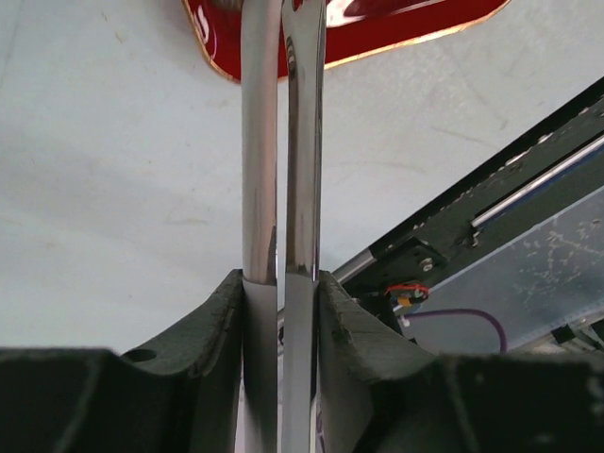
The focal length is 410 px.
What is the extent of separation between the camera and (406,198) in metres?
0.350

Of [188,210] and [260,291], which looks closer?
[260,291]

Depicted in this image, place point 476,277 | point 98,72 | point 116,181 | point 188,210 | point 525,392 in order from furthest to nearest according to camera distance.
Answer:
point 476,277, point 188,210, point 116,181, point 98,72, point 525,392

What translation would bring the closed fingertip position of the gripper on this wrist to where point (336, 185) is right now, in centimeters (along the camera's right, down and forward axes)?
(3.4, -5.0, 16.7)

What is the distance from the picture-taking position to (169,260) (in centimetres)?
34.2

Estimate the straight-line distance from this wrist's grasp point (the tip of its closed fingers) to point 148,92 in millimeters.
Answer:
142

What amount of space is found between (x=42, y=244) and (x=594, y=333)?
990 mm

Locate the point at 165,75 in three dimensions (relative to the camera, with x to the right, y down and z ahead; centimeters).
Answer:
(-7.5, -8.2, 21.8)

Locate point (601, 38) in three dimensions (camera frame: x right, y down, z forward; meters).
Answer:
(0.194, -0.122, 0.267)

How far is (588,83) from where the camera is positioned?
296 millimetres

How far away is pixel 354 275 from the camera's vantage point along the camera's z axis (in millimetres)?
418

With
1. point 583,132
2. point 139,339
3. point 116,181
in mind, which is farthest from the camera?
point 139,339

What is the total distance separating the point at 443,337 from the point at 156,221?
492mm

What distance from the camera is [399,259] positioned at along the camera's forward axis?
41.6 centimetres

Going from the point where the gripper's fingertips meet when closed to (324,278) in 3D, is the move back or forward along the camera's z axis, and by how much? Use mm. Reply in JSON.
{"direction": "back", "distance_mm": 19}

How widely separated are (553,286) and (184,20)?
569 millimetres

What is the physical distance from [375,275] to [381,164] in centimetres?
15.4

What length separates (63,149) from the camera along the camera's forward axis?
23.7 cm

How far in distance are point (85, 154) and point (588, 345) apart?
2.877ft

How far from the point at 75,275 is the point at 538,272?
20.45 inches

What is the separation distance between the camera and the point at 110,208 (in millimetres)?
281

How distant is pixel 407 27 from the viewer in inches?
8.60

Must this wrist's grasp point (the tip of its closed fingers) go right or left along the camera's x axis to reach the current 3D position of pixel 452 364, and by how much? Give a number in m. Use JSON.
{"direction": "right", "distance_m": 0.020}

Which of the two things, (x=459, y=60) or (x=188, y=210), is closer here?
(x=459, y=60)

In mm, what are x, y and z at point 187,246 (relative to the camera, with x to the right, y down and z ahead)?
(-95, 17, 332)

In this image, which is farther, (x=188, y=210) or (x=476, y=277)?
(x=476, y=277)

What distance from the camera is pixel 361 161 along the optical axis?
0.303m
